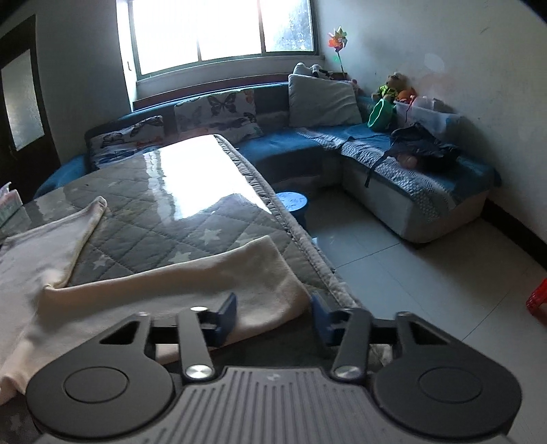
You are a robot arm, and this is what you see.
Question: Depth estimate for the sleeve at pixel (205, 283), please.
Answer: The sleeve at pixel (205, 283) sits about 0.19 meters away.

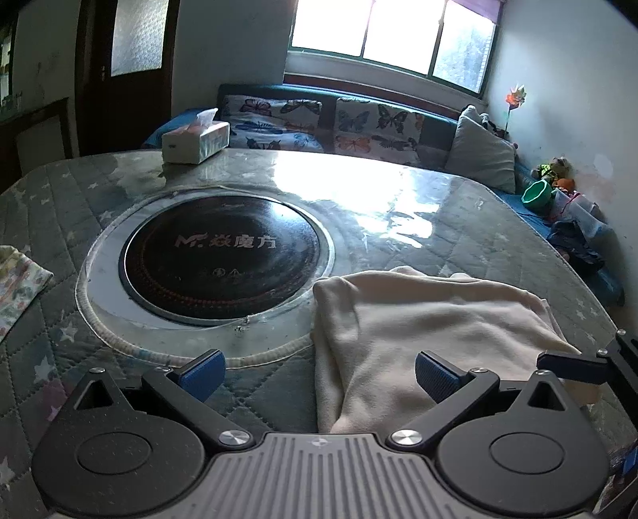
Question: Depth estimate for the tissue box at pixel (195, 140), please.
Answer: The tissue box at pixel (195, 140) sits about 0.43 meters away.

